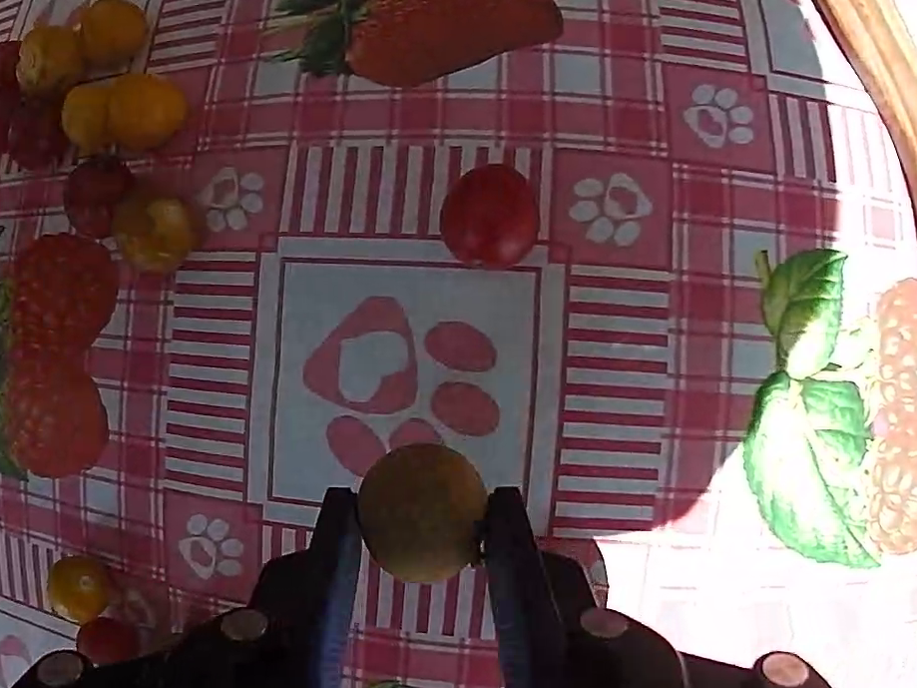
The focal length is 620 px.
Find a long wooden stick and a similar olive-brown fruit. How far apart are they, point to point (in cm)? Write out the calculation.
Long wooden stick: at (882, 71), depth ≈ 12.2 cm
Similar olive-brown fruit: at (423, 501), depth ≈ 11.1 cm
Difference in the image plane ≈ 16.7 cm
Depth difference = 12.2 − 11.1 = 1.1 cm
Straight-line distance = √(difference in the image plane² + depth difference²) = √(16.7² + 1.1²) = 16.7 cm
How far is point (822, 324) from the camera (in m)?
0.131
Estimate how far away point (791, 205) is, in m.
0.134
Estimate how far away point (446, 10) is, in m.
0.150
